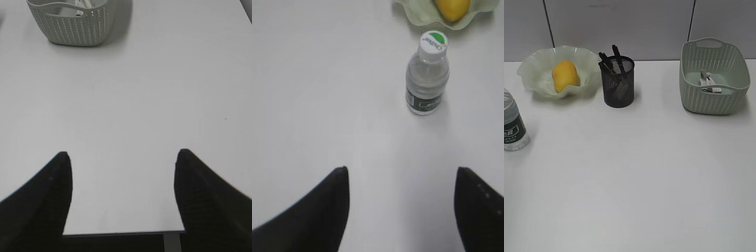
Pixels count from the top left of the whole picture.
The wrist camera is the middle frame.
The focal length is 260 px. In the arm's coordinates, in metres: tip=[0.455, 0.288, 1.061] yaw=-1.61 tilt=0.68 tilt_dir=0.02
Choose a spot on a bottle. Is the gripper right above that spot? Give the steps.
Bottle: at (427, 81)
Where the gripper would land: (405, 197)
Error right in the image ≈ 0.028 m
Error up in the image ≈ 0.140 m
Image right, in the arm's axes = (cos(yaw), sin(yaw)) = (cos(-1.61), sin(-1.61)) = (-0.039, -0.999)
Image up, in the arm's axes = (-sin(yaw), cos(yaw)) = (0.999, -0.039)
Move = error right * image right + error up * image up = 0.028 * (-0.039, -0.999) + 0.140 * (0.999, -0.039) = (0.139, -0.033) m
Target = tip + move = (0.455, 0.288) + (0.139, -0.033) = (0.594, 0.255) m
Distance to move = sqrt(0.139^2 + (-0.033)^2) = 0.143 m
Lined up (within 0.02 m)? 0.143 >= 0.02, so no
